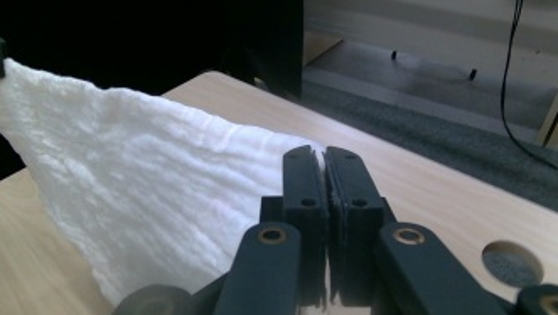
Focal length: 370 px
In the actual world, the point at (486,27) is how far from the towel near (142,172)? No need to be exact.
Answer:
My estimate is 1.5 m.
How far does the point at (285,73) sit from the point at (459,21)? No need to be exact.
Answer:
Roughly 0.7 m in a straight line.
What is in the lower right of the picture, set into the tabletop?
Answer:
It is a round hole in the wooden tabletop.
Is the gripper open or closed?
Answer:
Closed, or very nearly
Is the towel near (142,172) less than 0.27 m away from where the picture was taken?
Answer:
Yes.
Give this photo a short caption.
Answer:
Robot gripper with white cloth at a table
